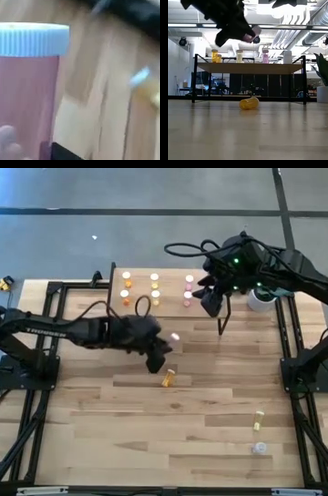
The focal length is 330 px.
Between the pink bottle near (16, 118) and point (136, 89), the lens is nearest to the pink bottle near (16, 118).
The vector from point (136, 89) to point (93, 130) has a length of 112 mm.
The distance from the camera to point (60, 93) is 400 mm.
